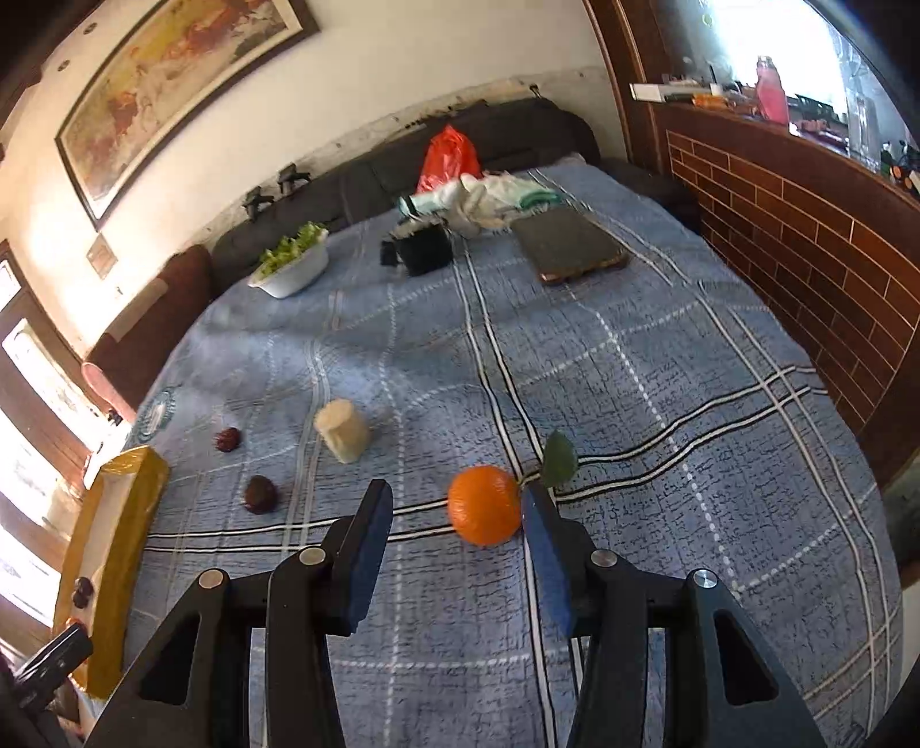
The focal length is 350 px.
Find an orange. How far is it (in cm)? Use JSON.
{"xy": [483, 502], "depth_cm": 14.5}
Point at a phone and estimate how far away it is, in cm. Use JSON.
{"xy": [563, 245], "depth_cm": 29.2}
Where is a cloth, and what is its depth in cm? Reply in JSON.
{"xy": [659, 365], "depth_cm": 17.6}
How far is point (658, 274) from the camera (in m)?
0.22
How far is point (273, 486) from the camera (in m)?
0.23
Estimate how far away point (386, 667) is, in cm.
13.2
